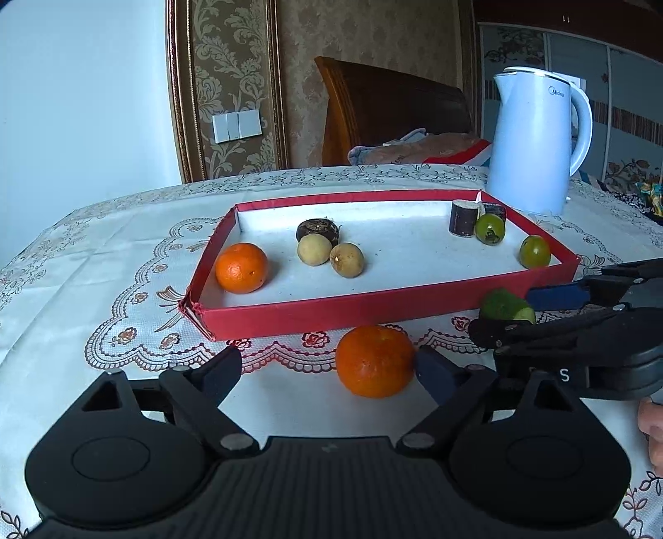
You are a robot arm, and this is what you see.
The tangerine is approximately 4.2 centimeters in width.
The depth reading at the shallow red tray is 18.6 centimeters.
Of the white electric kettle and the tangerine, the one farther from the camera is the white electric kettle.
